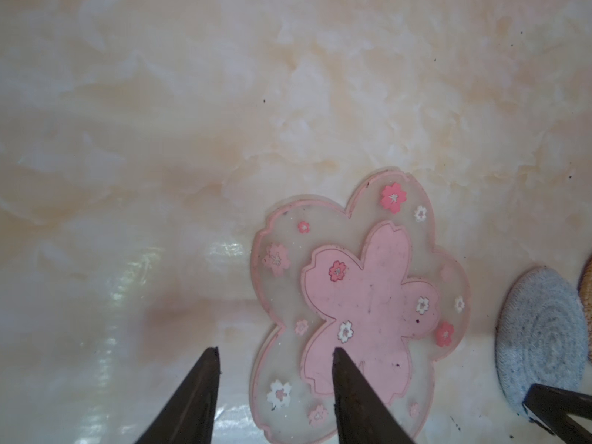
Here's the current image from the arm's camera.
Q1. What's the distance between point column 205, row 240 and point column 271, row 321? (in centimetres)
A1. approximately 5 centimeters

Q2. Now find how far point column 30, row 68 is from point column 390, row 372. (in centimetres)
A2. approximately 22 centimeters

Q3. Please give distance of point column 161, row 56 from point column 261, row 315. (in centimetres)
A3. approximately 12 centimeters

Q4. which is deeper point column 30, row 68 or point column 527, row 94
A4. point column 527, row 94

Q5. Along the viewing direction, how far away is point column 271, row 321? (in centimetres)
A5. approximately 13 centimeters

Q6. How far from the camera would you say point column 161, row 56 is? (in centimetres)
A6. approximately 10 centimeters

